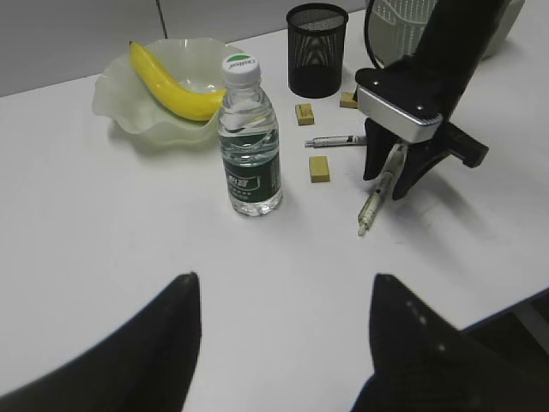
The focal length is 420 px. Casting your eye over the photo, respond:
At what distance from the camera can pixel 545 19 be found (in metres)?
0.724

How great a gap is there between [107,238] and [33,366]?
13.4 centimetres

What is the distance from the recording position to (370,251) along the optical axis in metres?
0.418

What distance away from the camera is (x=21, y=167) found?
0.525 m

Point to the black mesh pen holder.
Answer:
(316,48)

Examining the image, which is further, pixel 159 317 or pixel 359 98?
pixel 359 98

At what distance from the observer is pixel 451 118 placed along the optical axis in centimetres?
55.2

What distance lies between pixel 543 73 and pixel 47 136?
2.290ft

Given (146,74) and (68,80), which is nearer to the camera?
(146,74)

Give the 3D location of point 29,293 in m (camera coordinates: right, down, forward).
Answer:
(-0.232, 0.098, 0.402)

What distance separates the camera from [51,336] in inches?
14.66

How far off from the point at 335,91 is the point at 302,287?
321 mm

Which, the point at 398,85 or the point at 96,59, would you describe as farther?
the point at 96,59

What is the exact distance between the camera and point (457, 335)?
85mm

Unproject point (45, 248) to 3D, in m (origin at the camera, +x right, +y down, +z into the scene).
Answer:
(-0.237, 0.060, 0.439)

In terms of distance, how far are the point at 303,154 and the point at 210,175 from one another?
4.57 inches

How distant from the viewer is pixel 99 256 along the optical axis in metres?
0.429

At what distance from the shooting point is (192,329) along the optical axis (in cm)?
11.0
